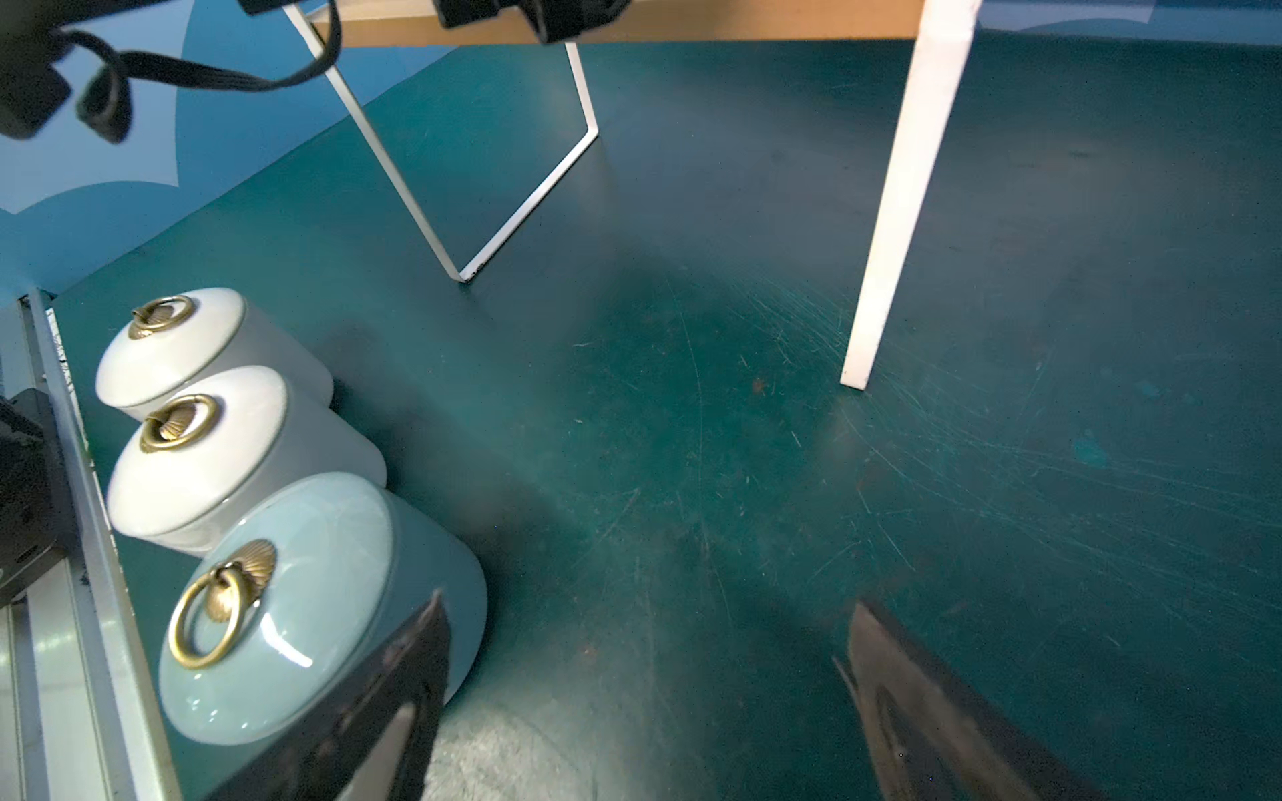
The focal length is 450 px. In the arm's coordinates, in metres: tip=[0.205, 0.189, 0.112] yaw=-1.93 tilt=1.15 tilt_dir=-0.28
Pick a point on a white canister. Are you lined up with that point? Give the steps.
White canister: at (202, 332)
Spot straight below the gripper: (690, 695)
Offset right in the picture ≈ -0.238 m
Offset up in the picture ≈ 0.142 m
Picture right, in the arm's axes = (cos(yaw), sin(yaw)) = (cos(-1.93), sin(-1.93)) = (-0.352, -0.936)
Picture up, in the arm's axes = (-sin(yaw), cos(yaw)) = (0.936, -0.352)
Move = offset right × picture right + offset up × picture up = -0.238 × (-0.352, -0.936) + 0.142 × (0.936, -0.352) = (0.217, 0.173) m
Goal = tip + move = (0.205, 0.189) + (0.217, 0.173) = (0.422, 0.362) m
Distance to move = √(0.217² + 0.173²) = 0.278 m
Lined up (within 0.02 m)? 0.278 ≥ 0.02, so no
